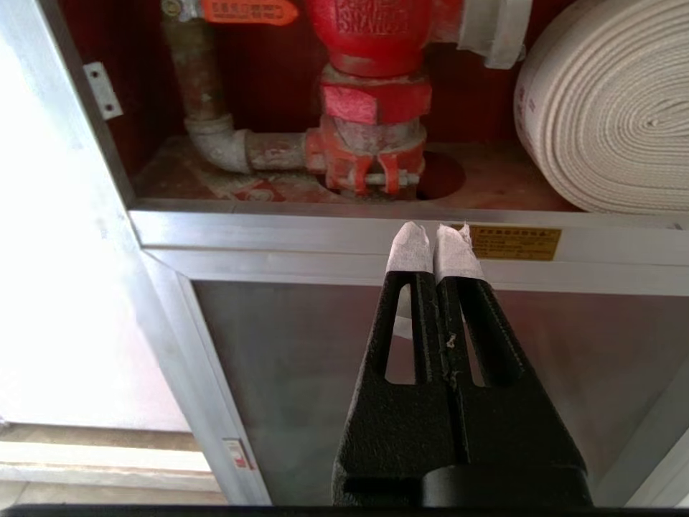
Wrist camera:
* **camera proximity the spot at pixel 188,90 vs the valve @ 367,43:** The valve @ 367,43
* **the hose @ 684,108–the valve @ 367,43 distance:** 0.25m
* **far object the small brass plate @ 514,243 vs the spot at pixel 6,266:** The spot at pixel 6,266
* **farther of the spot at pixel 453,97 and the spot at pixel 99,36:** The spot at pixel 453,97
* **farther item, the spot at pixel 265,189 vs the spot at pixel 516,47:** The spot at pixel 265,189
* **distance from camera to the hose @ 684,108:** 0.33m
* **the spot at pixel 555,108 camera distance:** 0.34m
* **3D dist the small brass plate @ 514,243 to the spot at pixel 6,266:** 0.81m
